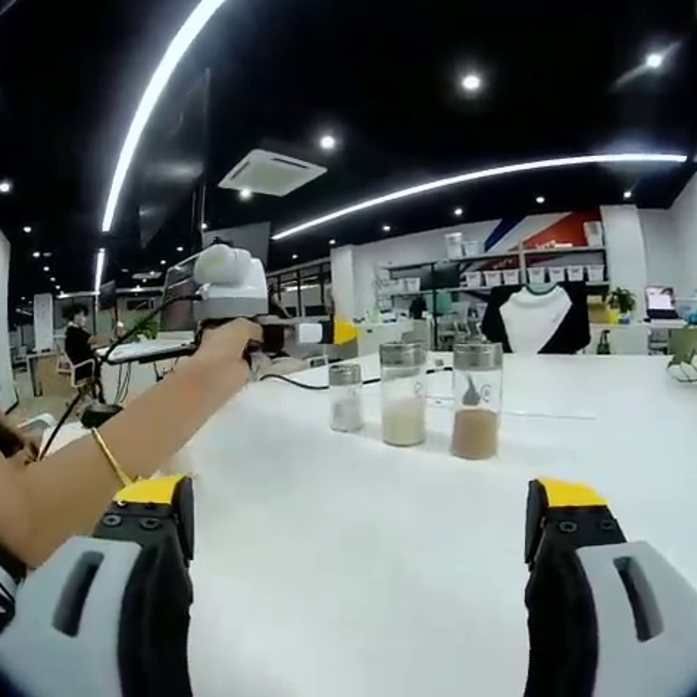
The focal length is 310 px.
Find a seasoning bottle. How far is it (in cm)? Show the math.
Pixel: (400, 359)
Endpoints: (381, 394), (425, 394)
Span in pixels = 425 - 381 = 44 px
Actual span: about 5.1 cm
Distance = focal length * actual span / span in pixels = 310 * 5.1 / 44 = 35.9 cm
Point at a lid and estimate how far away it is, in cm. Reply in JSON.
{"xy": [478, 355], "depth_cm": 29.2}
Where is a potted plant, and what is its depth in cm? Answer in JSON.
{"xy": [622, 300], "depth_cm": 213.8}
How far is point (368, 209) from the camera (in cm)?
521.0
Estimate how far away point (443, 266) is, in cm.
377.4
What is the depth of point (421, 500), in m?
0.240
